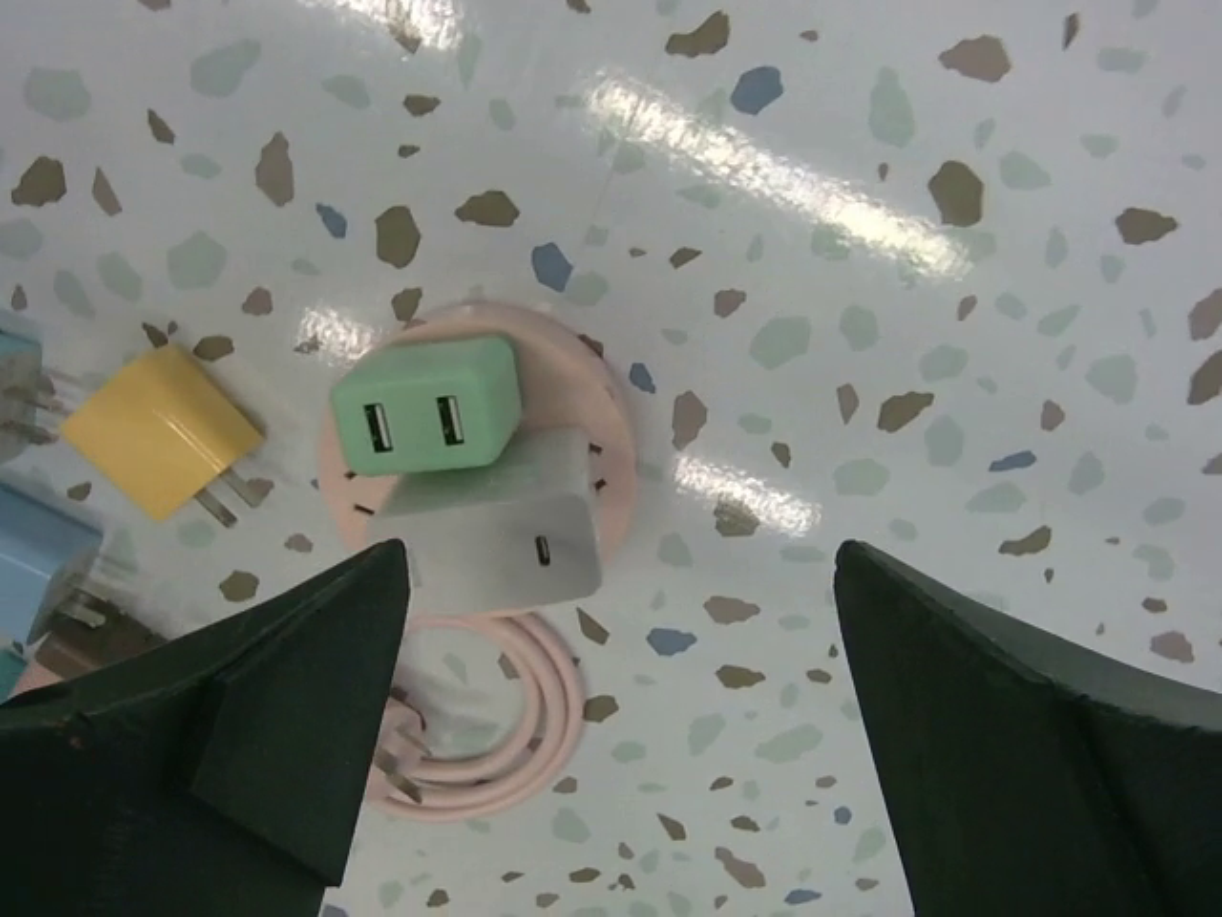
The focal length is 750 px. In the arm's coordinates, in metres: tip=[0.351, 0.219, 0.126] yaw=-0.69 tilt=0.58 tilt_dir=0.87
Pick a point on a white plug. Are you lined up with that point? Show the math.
White plug: pixel (499, 535)
Going straight down, the gripper lands at: (620, 435)
Gap right in the picture ~ -0.029 m
Gap up in the picture ~ -0.007 m
Picture right, in the arm's axes = (cos(yaw), sin(yaw)) = (cos(-0.69), sin(-0.69)) = (0.771, -0.637)
Picture up, in the arm's axes = (-sin(yaw), cos(yaw)) = (0.637, 0.771)
Move = gap right * picture right + gap up * picture up = -0.029 * (0.771, -0.637) + (-0.007) * (0.637, 0.771) = (-0.027, 0.013) m
Goal = tip + move = (0.351, 0.219) + (-0.027, 0.013) = (0.324, 0.232) m
Distance to move = sqrt((-0.027)**2 + 0.013**2) = 0.030 m
Lined up (within 0.02 m)? 0.030 >= 0.02, so no
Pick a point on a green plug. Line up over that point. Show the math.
Green plug: pixel (434, 405)
Going straight down, the gripper lands at: (620, 435)
Gap right in the picture ~ -0.045 m
Gap up in the picture ~ 0.023 m
Picture right, in the arm's axes = (cos(yaw), sin(yaw)) = (cos(-0.69), sin(-0.69)) = (0.771, -0.637)
Picture up, in the arm's axes = (-sin(yaw), cos(yaw)) = (0.637, 0.771)
Move = gap right * picture right + gap up * picture up = -0.045 * (0.771, -0.637) + 0.023 * (0.637, 0.771) = (-0.020, 0.046) m
Goal = tip + move = (0.351, 0.219) + (-0.020, 0.046) = (0.331, 0.265) m
Distance to move = sqrt((-0.020)**2 + 0.046**2) = 0.050 m
Lined up before moving (within 0.02 m)? 0.050 >= 0.02, so no
